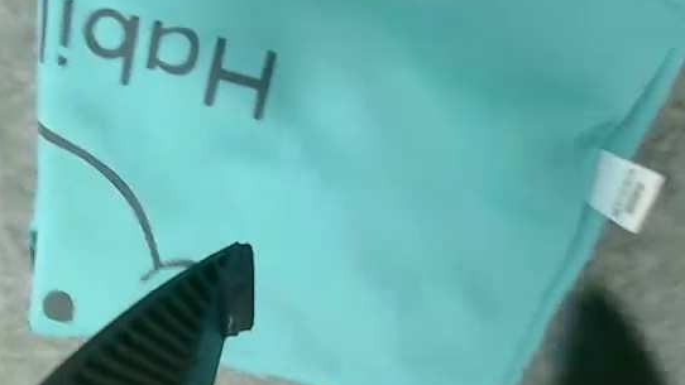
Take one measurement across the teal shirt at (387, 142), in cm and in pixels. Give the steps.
Real size ≈ 18.0 cm
Edge pixels: (38, 142), (640, 142)
Size in pixels = 640 - 38 = 602 px
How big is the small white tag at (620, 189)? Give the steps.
Real size ≈ 1.8 cm
Edge pixels: (607, 217), (634, 163)
Size in pixels = √((634 - 607)² + (217 - 163)²) = 60 px
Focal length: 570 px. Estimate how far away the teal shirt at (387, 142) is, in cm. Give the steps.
Depth = focal length · real size / size in pixels = 570 · 18.0 / 602 = 17.0 cm
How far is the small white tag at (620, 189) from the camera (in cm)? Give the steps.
Depth = focal length · real size / size in pixels = 570 · 1.8 / 60 = 17.1 cm
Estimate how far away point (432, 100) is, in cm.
16.4
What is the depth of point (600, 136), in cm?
16.4
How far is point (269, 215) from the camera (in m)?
0.181
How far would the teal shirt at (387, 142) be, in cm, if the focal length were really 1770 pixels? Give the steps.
Depth = focal length · real size / size in pixels = 1770 · 18.0 / 602 = 52.9 cm
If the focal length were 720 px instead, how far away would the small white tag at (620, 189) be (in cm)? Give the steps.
Depth = focal length · real size / size in pixels = 720 · 1.8 / 60 = 21.6 cm
